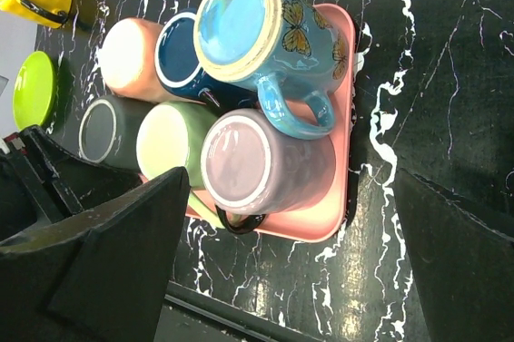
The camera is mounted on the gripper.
- From the camera's view, to sweep the peach mug seen at (x=127, y=56) away from the gripper, do you sweep to the left?
- Yes.
- If the butterfly mug seen at (x=263, y=24) were nudged slightly to the right in the image, would the gap between it and the green mug seen at (x=172, y=142) in the photo shrink?
- No.
- If the camera rolled a half turn around its lens axis, which side of the image would the grey mug seen at (x=98, y=130) be on, left or right?
- Right.
- If a box is put right beside the grey mug seen at (x=98, y=130) on its right-hand side in the picture, is it horizontally closer to the mauve mug seen at (x=254, y=170) than the grey mug seen at (x=98, y=130) is?
- Yes.
- If a printed copy of the photo were rotated by 180 degrees twice, where would the green mug seen at (x=172, y=142) be, left or right?
- Left.
- From the camera's point of view, which way should the gripper move to get away from the navy mug seen at (x=182, y=56), left or right?
- Right.
